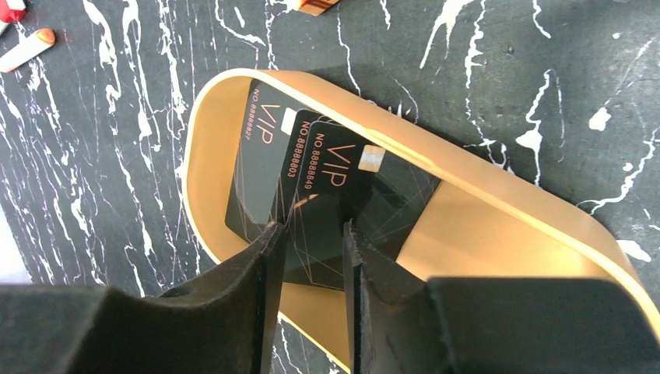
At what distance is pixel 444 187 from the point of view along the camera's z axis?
0.14 metres

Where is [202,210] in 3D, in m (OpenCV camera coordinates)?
(-0.065, 0.010, 0.171)

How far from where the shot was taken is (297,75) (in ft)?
0.48

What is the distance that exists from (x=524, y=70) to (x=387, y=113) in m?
0.05

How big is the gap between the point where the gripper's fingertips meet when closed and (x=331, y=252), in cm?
1.5

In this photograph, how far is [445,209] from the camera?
148 millimetres

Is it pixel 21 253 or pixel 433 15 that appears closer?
pixel 433 15

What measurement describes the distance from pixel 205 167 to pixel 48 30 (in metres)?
0.24

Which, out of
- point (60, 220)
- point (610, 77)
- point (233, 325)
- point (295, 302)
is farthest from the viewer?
point (60, 220)

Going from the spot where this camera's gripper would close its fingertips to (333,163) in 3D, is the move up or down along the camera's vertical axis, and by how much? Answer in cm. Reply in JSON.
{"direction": "up", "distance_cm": 2.9}

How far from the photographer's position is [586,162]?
0.387 ft

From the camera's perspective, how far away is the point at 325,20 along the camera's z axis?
0.502 feet

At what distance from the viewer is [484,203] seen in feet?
0.46

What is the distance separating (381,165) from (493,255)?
0.06 m

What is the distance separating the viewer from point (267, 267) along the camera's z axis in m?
0.10

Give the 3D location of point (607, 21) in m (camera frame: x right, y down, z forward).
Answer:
(0.087, -0.053, 0.105)

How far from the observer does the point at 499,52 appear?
122mm

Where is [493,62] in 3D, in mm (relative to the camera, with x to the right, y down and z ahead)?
(60, -47, 124)

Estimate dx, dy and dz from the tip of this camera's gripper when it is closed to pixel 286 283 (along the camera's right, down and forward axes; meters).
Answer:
(-0.014, 0.028, 0.017)

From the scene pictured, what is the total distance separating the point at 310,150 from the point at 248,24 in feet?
0.29

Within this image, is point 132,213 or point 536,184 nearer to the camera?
point 536,184

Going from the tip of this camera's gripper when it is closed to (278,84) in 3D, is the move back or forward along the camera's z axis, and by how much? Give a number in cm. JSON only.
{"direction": "back", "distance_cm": 2.1}

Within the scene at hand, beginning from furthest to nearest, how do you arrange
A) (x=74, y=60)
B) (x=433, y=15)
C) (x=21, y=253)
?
(x=21, y=253), (x=74, y=60), (x=433, y=15)

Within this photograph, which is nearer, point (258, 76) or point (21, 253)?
point (258, 76)

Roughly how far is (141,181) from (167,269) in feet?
0.26

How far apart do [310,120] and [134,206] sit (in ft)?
0.76

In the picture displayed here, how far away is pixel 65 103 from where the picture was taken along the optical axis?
11.95 inches
